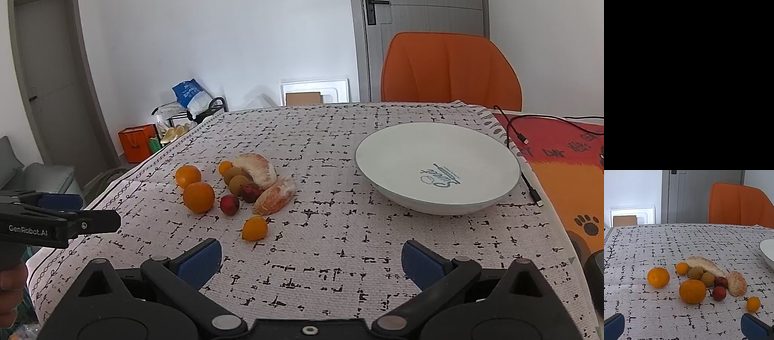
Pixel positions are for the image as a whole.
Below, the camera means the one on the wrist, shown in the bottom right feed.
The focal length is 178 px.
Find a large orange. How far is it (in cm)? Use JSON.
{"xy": [692, 291], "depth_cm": 27.0}
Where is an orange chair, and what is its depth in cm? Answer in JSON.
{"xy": [742, 207], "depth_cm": 92.6}
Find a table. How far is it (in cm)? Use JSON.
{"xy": [661, 328], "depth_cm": 23.6}
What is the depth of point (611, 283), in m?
0.312
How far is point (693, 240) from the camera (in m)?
0.492
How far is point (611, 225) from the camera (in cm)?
166.5
